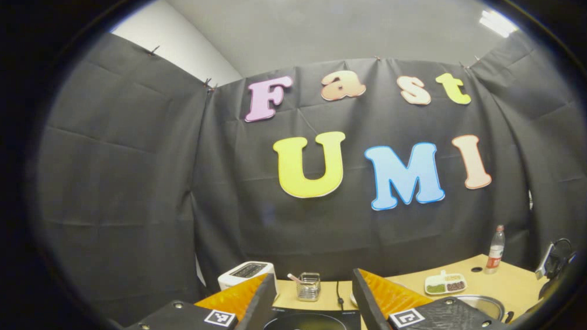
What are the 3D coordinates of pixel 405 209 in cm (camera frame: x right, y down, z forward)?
(50.5, 22.3, 71.8)

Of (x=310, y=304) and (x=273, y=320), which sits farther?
(x=310, y=304)

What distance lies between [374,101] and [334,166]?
47.3 cm

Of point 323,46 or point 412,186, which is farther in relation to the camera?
point 323,46

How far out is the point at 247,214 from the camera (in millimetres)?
892

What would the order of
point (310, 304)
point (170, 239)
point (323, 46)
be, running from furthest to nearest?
1. point (323, 46)
2. point (170, 239)
3. point (310, 304)

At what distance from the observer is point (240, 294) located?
0.323 ft

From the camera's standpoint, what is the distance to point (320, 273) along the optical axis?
0.741m

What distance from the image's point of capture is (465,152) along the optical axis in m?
0.673

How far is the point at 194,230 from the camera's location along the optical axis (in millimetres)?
898

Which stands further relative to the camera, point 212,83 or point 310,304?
point 212,83

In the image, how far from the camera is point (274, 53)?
214.0cm

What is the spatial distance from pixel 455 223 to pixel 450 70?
1208 millimetres

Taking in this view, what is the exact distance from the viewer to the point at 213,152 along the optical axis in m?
1.015

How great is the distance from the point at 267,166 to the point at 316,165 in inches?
9.87

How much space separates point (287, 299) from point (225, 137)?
39.53 inches

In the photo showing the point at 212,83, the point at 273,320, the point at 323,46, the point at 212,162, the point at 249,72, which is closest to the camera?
the point at 273,320

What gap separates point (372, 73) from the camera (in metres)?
0.959

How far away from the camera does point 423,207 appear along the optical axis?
2.262 feet

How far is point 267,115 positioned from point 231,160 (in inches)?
14.02

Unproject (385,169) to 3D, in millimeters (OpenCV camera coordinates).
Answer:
(425, 15, 795)

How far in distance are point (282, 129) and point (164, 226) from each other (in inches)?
33.22

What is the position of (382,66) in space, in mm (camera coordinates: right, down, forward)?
(542, -745, 959)
